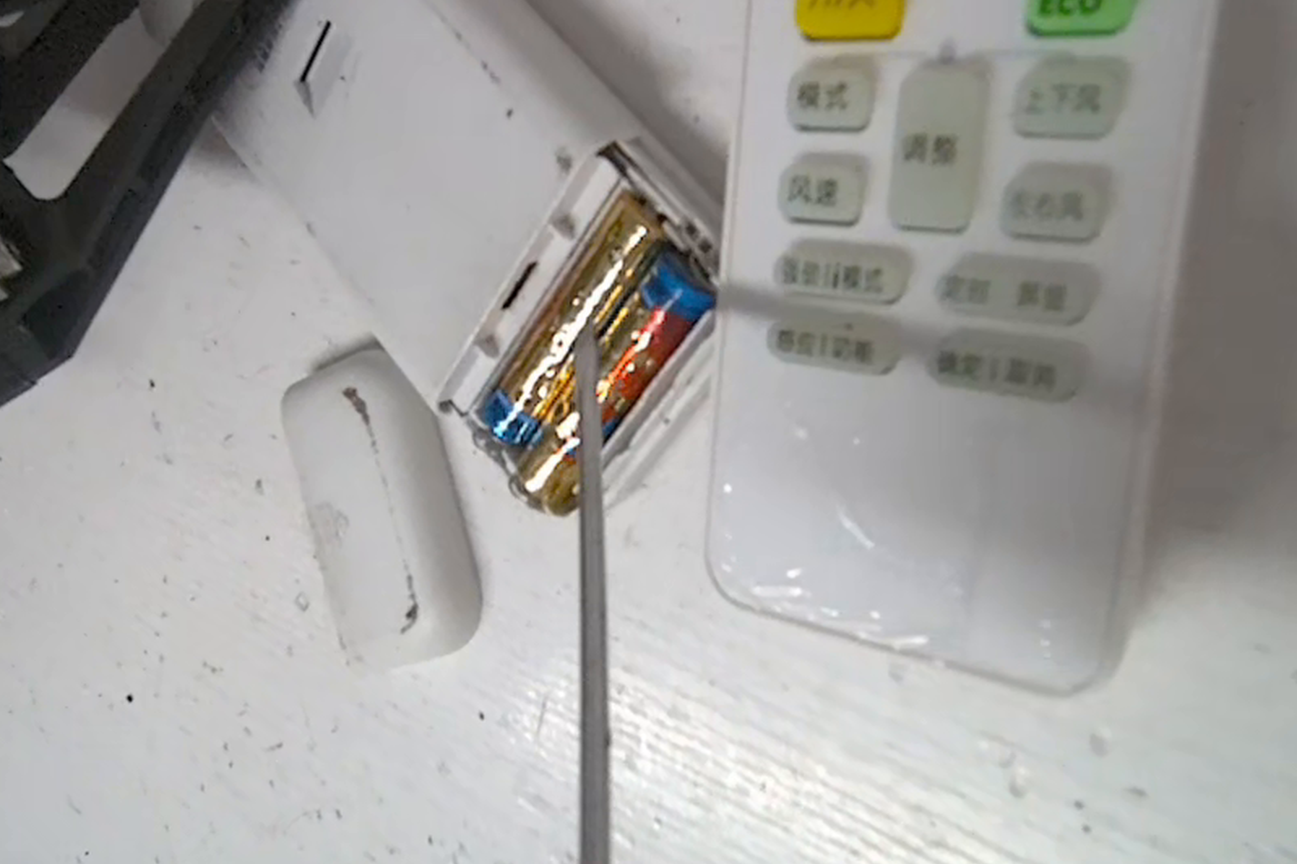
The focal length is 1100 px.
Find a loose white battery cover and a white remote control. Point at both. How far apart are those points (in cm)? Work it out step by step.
Loose white battery cover: pixel (380, 501), depth ≈ 19.4 cm
White remote control: pixel (409, 86), depth ≈ 17.0 cm
Gap across the image ≈ 6.3 cm
Depth gap = 19.4 - 17.0 = 2.4 cm
Straight-line distance = √(gap across the image² + depth gap²) = √(6.3² + 2.4²) = 6.7 cm
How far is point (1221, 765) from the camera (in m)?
0.131
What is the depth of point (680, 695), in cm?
17.5
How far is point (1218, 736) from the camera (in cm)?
13.1
